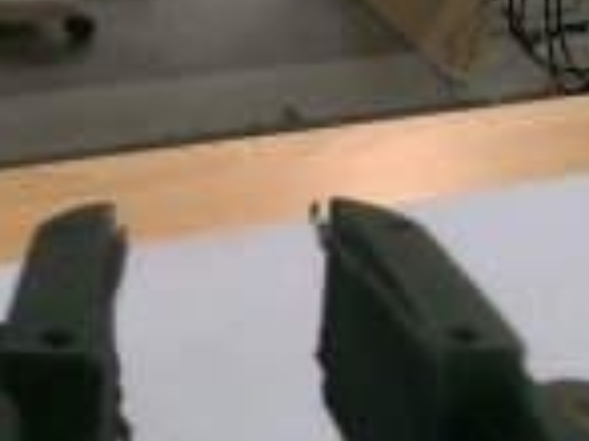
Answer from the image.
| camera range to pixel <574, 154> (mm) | 522 |
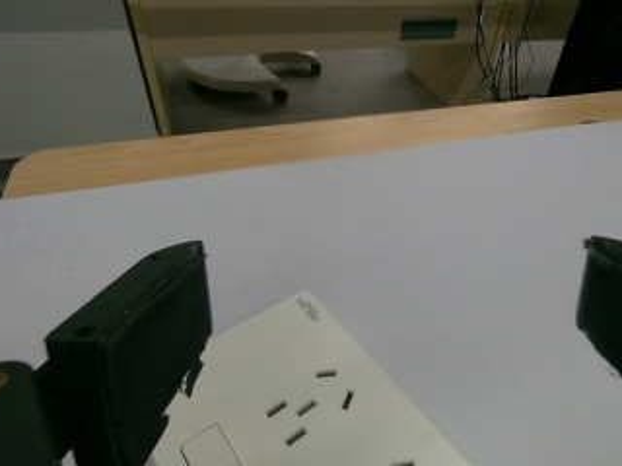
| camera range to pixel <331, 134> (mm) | 398 |
